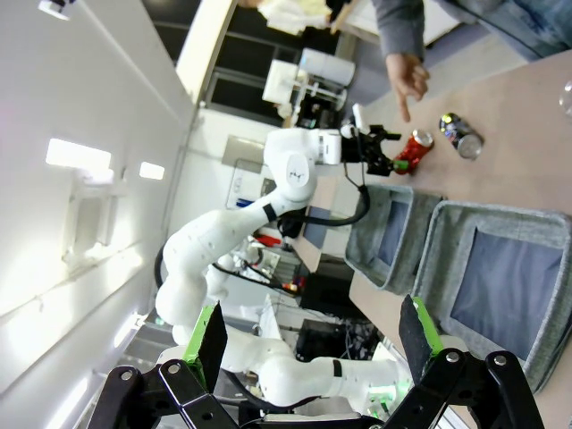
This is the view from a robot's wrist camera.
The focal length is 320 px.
From the camera's point of view, is the red can at pixel column 414, row 150 or the surface at column 353, row 336 farther away? Answer in a sentence.
=> I'd go with the surface at column 353, row 336.
Along the viewing direction, how far away is the surface at column 78, row 204? Tell me briefly.
=> 2.51 metres, roughly.
Of the surface at column 69, row 264 and the surface at column 466, row 108, which lies nearer to the camera? Answer in a sentence.
=> That's the surface at column 466, row 108.
what depth is the surface at column 92, row 55 at
Tell me briefly.
=> About 2.16 metres.
What's the camera's distance to the surface at column 364, row 364? Tell me briefly.
=> About 0.87 metres.
From the camera, how far is the surface at column 167, row 32? Answer in a sentence.
=> The depth is 4.04 metres.
distance from the red can at pixel column 414, row 150 to the surface at column 69, row 264? Tell me briefly.
=> About 2.85 metres apart.
